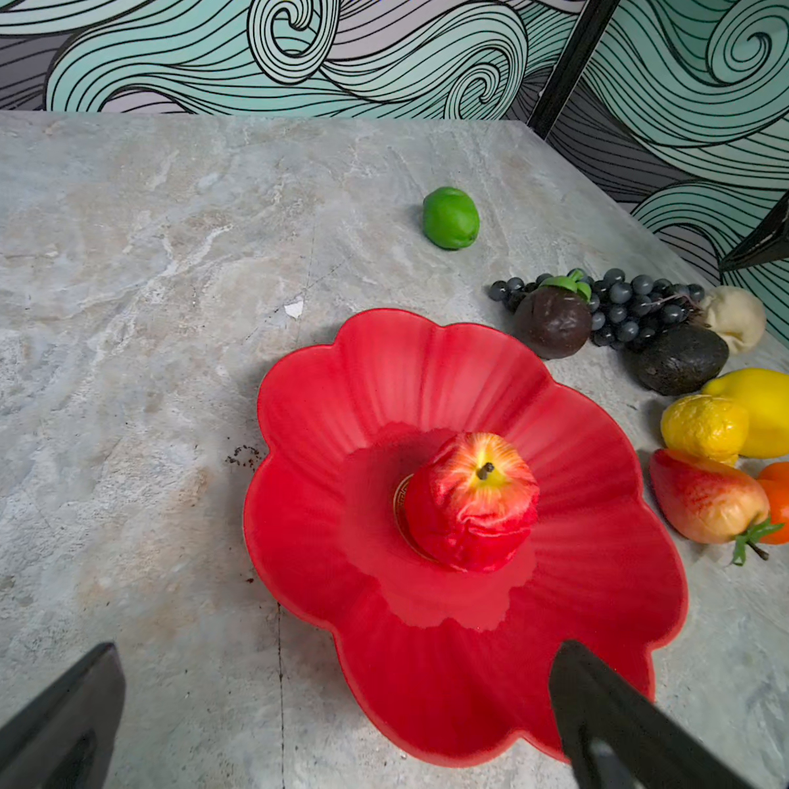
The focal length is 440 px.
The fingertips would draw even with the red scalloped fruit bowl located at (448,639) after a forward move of 10.1 cm.
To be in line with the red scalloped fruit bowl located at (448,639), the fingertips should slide 6.3 cm to the right.
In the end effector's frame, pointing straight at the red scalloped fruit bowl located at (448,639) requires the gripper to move down.
